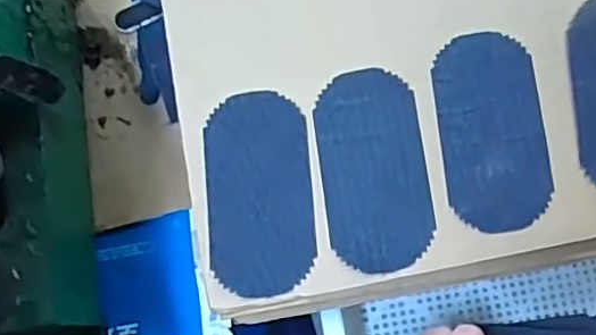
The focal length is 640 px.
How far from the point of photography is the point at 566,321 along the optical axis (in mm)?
425

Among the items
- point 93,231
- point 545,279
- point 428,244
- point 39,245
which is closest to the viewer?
point 428,244

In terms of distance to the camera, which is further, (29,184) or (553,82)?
(29,184)

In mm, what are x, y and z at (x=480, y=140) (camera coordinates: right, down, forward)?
(118, -18, 403)

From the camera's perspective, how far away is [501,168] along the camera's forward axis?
0.396 m

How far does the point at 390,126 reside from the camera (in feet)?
1.363

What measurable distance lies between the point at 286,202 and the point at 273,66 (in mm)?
93

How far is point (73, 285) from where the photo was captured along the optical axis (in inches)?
20.19

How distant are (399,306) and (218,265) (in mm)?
138

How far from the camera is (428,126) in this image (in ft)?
1.347

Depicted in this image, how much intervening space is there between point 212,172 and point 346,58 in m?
0.117

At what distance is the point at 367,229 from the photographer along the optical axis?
0.402 metres

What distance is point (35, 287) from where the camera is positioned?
48.0 cm

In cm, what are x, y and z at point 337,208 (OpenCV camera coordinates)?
(2.6, 2.6, 40.8)

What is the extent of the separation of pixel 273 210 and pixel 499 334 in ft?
0.581

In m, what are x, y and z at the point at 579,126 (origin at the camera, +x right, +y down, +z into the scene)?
(0.180, -0.027, 0.393)

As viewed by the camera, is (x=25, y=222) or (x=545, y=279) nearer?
(x=545, y=279)

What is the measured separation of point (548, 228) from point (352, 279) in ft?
0.419

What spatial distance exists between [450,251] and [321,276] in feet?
0.272

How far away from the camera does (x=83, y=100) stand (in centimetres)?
59.1

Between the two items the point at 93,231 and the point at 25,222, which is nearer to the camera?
the point at 25,222

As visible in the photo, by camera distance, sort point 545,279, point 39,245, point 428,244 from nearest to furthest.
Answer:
1. point 428,244
2. point 545,279
3. point 39,245

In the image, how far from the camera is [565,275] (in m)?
0.439
